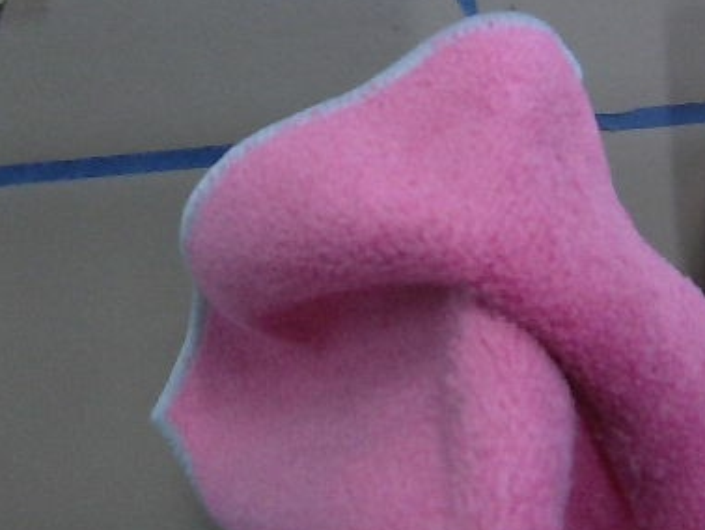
[request] Find the depth of the spot at pixel <12, 269>.
[reply] Estimated at 41.6 centimetres.
[request] How far does the spot at pixel <704, 88> lie from the point of view of this shot?
[reply] Around 39.4 centimetres.
[request] Range to the spot at pixel <638, 221>?
[reply] I'd say 40.3 centimetres.
[request] Let me know the depth of the spot at pixel <17, 278>.
[reply] Approximately 41.7 centimetres.
